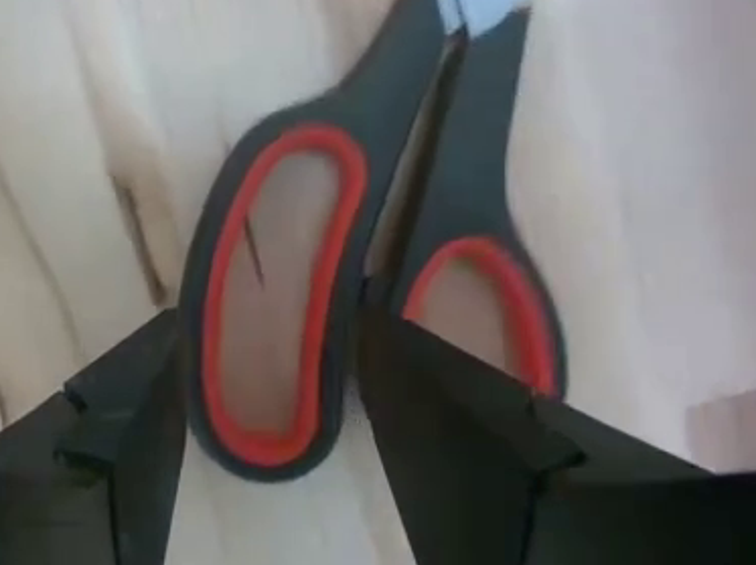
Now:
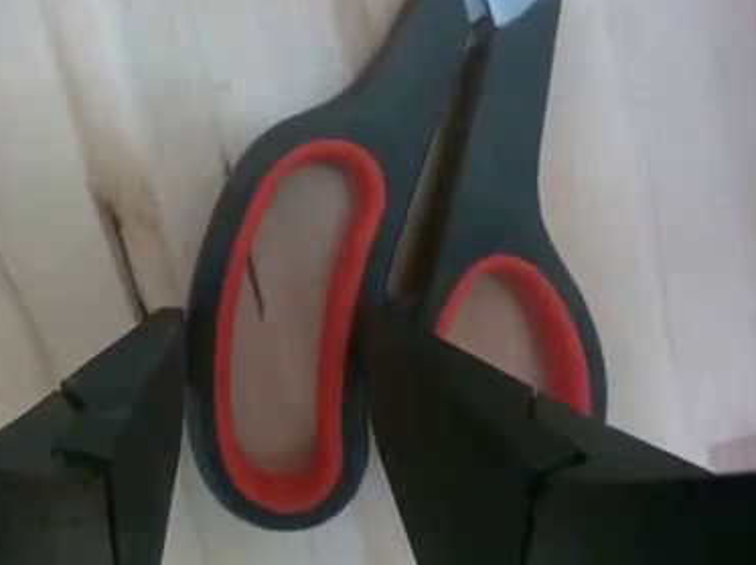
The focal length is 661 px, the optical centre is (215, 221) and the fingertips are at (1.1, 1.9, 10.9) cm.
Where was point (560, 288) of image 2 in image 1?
[523, 269]
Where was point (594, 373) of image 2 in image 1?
[557, 347]
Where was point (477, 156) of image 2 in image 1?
[448, 143]
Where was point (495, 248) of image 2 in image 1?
[464, 231]
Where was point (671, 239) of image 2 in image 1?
[633, 225]
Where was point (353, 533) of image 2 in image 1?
[345, 481]
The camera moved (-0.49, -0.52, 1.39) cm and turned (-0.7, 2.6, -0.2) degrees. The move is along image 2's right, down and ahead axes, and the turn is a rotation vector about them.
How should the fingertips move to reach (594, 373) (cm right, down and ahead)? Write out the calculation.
Match in image 1: (557, 347)
Lens distortion: small
With the camera's turn undone = (557, 347) rotated by (0.7, -2.6, 0.2) degrees = (519, 337)
Shift in x = 519 − 594 = -75 px
Pixels from centre = 519 − 215 = 304 px
Depth = (focal length × move right − pixels from centre × move ahead) ÷ shift = (661 × (-0.49) − 304 × 1.39) ÷ (-75) = (-323.89 − 422.56) ÷ (-75) = -746.45 ÷ (-75) = 10.0 cm
Right of the camera = (x − centre x) × depth ÷ focal length = (594 − 215) × 10.0 ÷ 661 = 5.7 cm
Down from the camera = (y − centre y) × depth ÷ focal length = (373 − 221) × 10.0 ÷ 661 = 2.3 cm
From the fingertips = (right, down, depth) − fingertips = (5.7, 2.3, 10.0) − (1.1, 1.9, 10.9) = (4.6, 0.4, -0.9) cm
Between the fingers? maybe
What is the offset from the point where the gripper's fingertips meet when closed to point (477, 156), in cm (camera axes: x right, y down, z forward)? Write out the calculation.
Match in image 1: (448, 143)
Lens distortion: small
With the camera's turn undone = (448, 143) rotated by (0.7, -2.6, 0.2) degrees = (415, 137)
Shift in x = 415 − 477 = -62 px
Pixels from centre = 415 − 215 = 200 px
Depth = (focal length × move right − pixels from centre × move ahead) ÷ shift = (661 × (-0.49) − 200 × 1.39) ÷ (-62) = (-323.89 − 278) ÷ (-62) = -601.89 ÷ (-62) = 9.7 cm
Right of the camera = (x − centre x) × depth ÷ focal length = (477 − 215) × 9.7 ÷ 661 = 3.8 cm
Down from the camera = (y − centre y) × depth ÷ focal length = (156 − 221) × 9.7 ÷ 661 = -1.0 cm
From the fingertips = (right, down, depth) − fingertips = (3.8, -1.0, 9.7) − (1.1, 1.9, 10.9) = (2.7, -2.9, -1.2) cm
Between the fingers? no
